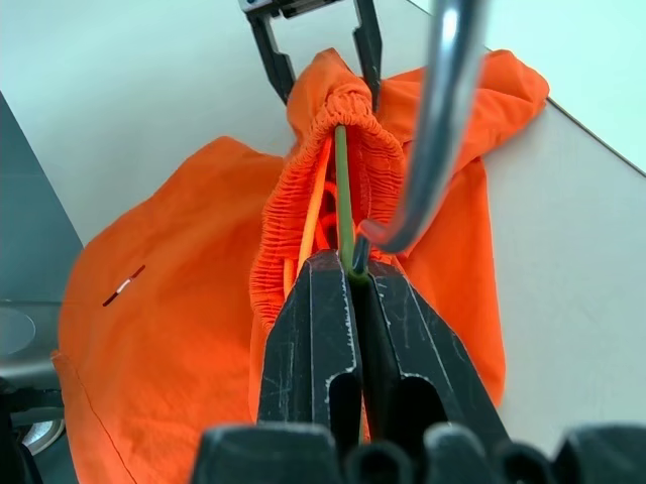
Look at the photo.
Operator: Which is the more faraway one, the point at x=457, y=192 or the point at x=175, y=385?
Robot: the point at x=457, y=192
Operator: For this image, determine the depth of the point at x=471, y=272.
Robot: 23.5 cm
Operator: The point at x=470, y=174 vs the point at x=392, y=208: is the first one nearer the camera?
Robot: no
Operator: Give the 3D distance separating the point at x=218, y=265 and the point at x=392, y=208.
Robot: 13.6 cm
